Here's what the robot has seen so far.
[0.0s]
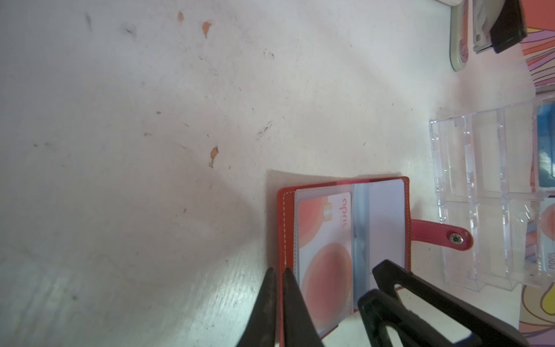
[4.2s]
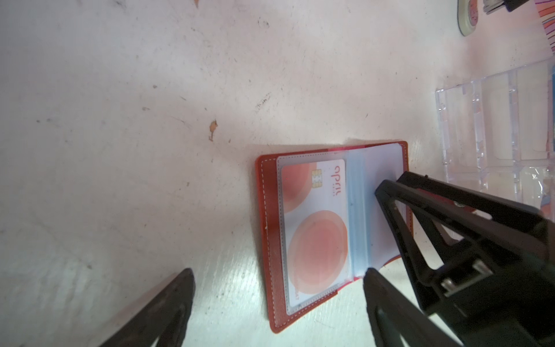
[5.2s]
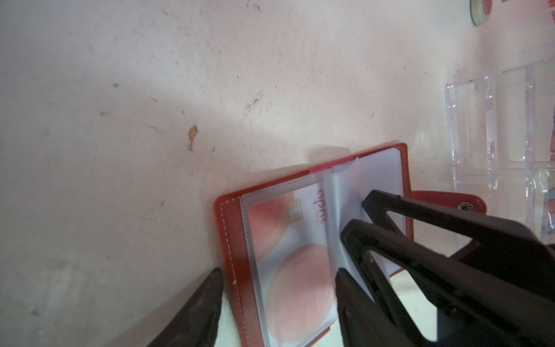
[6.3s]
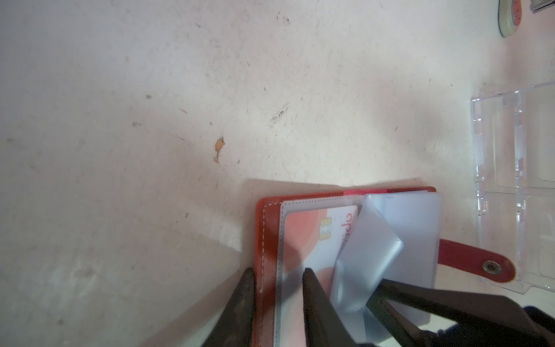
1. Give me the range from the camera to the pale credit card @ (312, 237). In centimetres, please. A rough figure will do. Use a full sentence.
The distance between the lens and the pale credit card @ (312, 237) is 10 cm.
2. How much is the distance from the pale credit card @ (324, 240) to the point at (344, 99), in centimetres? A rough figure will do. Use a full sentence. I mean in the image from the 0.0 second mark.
distance from the pale credit card @ (324, 240) to the point at (344, 99) is roughly 10 cm
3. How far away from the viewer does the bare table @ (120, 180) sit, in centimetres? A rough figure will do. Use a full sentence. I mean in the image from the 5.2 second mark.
From the lens, the bare table @ (120, 180) is about 8 cm away.
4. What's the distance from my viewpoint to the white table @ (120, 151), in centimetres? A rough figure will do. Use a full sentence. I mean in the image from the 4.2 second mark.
The depth of the white table @ (120, 151) is 9 cm.
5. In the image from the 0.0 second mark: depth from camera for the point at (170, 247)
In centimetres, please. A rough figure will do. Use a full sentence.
Relative to the camera, the point at (170, 247) sits at a depth of 10 cm.
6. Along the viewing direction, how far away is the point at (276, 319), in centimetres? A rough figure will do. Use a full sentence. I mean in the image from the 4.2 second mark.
The point at (276, 319) appears at a camera distance of 13 cm.
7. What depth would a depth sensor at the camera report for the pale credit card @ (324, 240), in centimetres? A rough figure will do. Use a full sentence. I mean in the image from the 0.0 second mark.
Relative to the camera, the pale credit card @ (324, 240) sits at a depth of 13 cm.
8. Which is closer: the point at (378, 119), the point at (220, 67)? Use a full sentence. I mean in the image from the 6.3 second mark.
When the point at (378, 119) and the point at (220, 67) are compared by distance to the camera, the closer is the point at (220, 67).
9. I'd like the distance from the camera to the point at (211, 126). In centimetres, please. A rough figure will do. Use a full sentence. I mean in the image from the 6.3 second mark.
The point at (211, 126) is at a depth of 8 cm.
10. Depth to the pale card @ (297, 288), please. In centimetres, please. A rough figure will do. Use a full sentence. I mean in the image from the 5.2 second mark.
The pale card @ (297, 288) is at a depth of 12 cm.
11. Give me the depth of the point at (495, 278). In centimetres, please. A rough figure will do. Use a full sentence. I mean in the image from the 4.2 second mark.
The camera is separated from the point at (495, 278) by 9 cm.
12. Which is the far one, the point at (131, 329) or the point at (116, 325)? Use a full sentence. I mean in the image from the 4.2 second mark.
Between the point at (131, 329) and the point at (116, 325), the one lying at greater depth is the point at (116, 325).
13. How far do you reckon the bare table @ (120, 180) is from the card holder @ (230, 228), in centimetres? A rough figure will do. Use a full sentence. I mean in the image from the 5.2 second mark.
As the crow flies, the bare table @ (120, 180) to the card holder @ (230, 228) is 5 cm.
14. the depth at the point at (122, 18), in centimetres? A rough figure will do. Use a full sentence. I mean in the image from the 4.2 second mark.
From where the picture was taken, the point at (122, 18) is about 9 cm away.
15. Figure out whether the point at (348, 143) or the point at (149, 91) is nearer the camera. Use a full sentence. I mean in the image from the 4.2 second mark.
Between the point at (149, 91) and the point at (348, 143), the one closer to the camera is the point at (149, 91).
